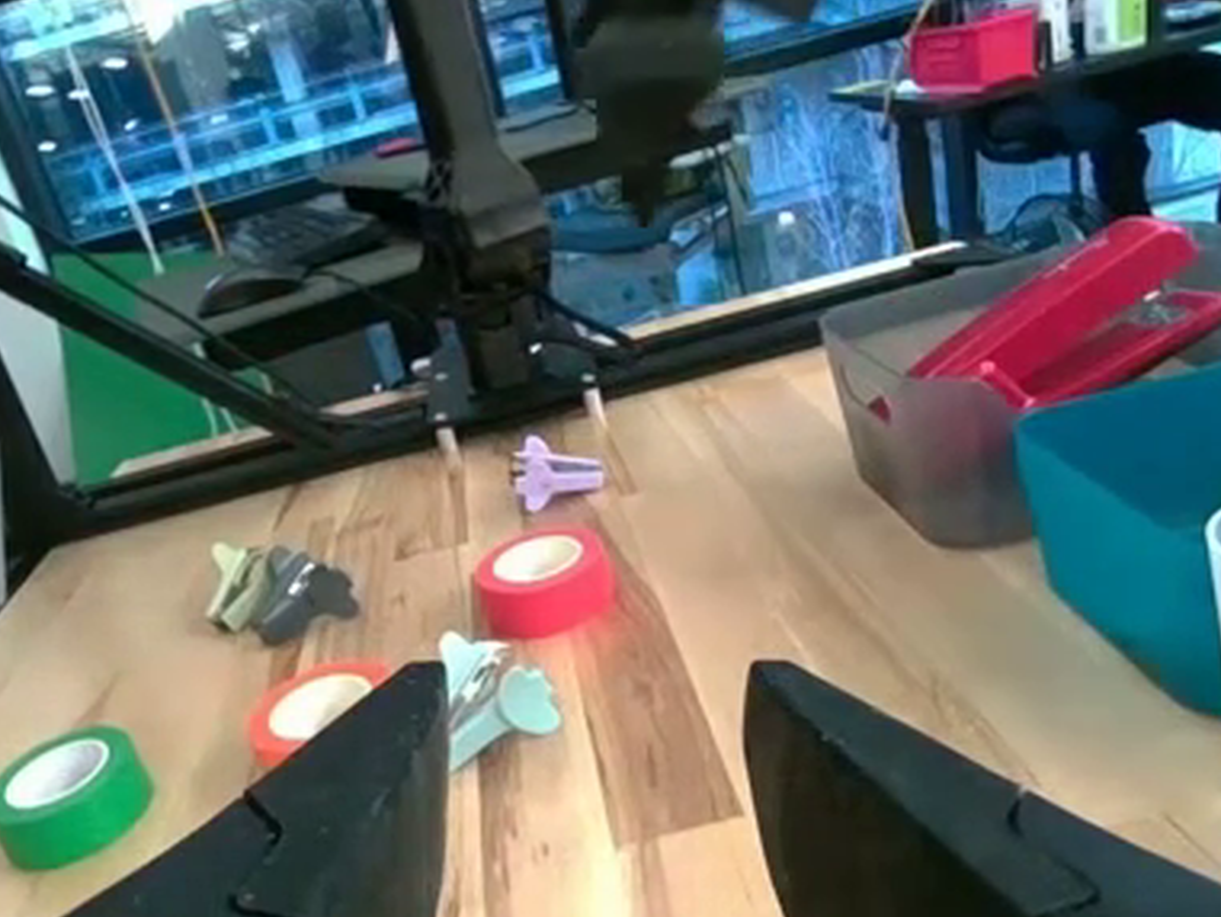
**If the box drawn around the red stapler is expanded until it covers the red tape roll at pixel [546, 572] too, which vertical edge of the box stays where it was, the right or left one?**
Right.

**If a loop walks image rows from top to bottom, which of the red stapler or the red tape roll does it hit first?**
The red stapler.

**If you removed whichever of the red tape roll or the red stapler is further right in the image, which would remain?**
The red tape roll.

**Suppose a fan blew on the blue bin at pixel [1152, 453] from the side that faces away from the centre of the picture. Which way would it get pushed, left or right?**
Left.

